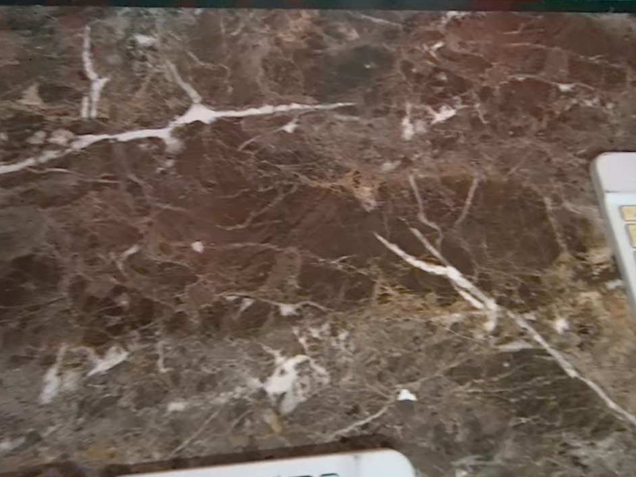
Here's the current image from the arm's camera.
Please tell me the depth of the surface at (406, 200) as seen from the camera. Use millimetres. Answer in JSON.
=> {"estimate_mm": 286}
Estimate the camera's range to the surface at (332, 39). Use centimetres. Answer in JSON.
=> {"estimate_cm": 32.8}
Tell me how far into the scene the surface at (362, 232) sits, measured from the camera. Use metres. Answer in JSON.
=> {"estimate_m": 0.274}
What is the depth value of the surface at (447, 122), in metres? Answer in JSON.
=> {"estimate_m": 0.314}
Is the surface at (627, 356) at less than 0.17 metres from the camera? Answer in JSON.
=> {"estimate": false}
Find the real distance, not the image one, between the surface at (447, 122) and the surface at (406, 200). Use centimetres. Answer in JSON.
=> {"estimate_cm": 6.6}
